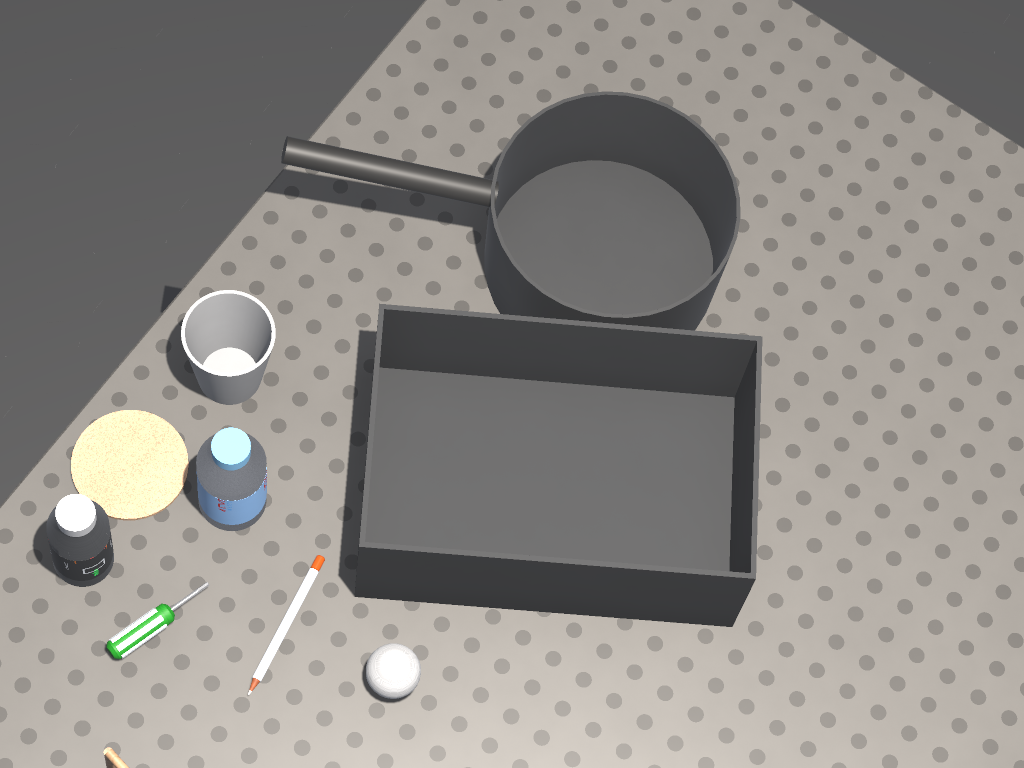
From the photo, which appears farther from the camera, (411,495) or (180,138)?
(180,138)

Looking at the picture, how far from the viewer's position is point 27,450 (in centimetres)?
318.3

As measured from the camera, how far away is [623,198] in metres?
2.42

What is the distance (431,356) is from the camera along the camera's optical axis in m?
2.31

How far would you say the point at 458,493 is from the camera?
7.567ft

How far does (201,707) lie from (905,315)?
0.67 metres

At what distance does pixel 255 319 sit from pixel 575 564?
13.17 inches

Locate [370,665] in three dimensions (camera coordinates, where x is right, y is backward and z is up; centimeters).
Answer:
(-10.9, -221.5, -21.6)

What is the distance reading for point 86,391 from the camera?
126.59 inches

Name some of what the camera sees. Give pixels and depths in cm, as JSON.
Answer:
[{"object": "ball", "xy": [393, 671], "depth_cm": 220.5}, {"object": "coaster", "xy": [130, 464], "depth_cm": 229.3}]

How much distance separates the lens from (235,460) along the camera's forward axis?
2181 mm

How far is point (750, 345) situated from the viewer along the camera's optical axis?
2.26m

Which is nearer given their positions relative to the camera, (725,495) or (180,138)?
(725,495)

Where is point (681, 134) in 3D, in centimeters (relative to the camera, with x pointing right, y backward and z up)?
(13.8, -234.9, 20.3)

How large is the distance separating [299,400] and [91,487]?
0.18 m

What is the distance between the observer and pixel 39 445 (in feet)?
10.46

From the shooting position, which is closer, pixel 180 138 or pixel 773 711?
pixel 773 711

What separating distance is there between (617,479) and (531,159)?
27.7 cm
